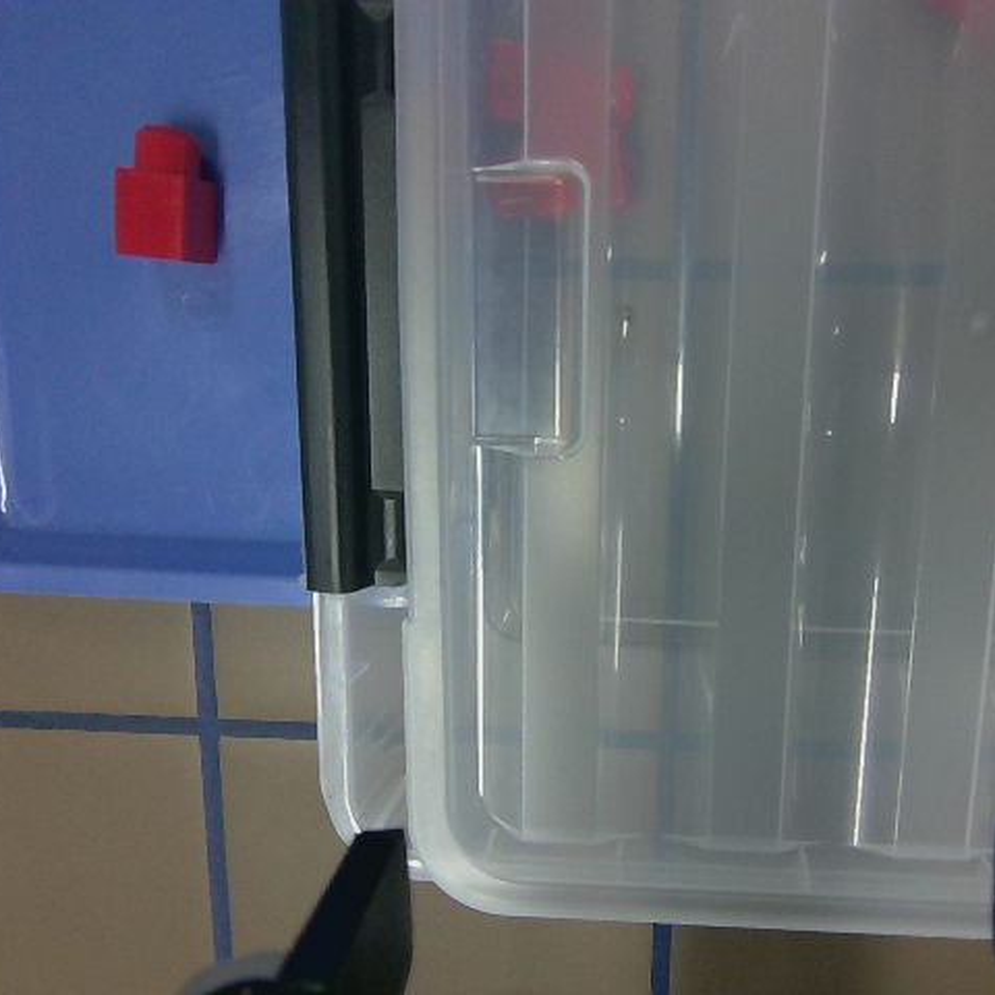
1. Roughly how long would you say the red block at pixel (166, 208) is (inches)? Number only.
2.3
